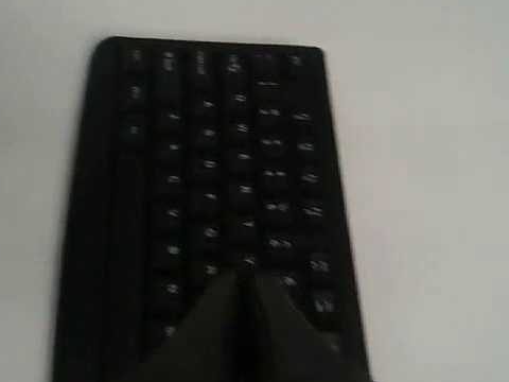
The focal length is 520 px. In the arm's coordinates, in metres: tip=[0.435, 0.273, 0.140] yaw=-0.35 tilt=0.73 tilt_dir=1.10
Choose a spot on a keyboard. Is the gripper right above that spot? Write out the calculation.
Keyboard: at (206, 170)
Spot straight below the gripper: (200, 365)
Gap right in the picture ≈ -0.001 m
Gap up in the picture ≈ 0.096 m
Picture right, in the arm's axes = (cos(yaw), sin(yaw)) = (cos(-0.35), sin(-0.35)) = (0.939, -0.343)
Picture up, in the arm's axes = (-sin(yaw), cos(yaw)) = (0.343, 0.939)
Move = gap right * picture right + gap up * picture up = -0.001 * (0.939, -0.343) + 0.096 * (0.343, 0.939) = (0.032, 0.090) m
Target = tip + move = (0.435, 0.273) + (0.032, 0.090) = (0.467, 0.363) m
Distance to move = sqrt(0.032^2 + 0.090^2) = 0.096 m
Lined up (within 0.02 m)? 0.096 >= 0.02, so no
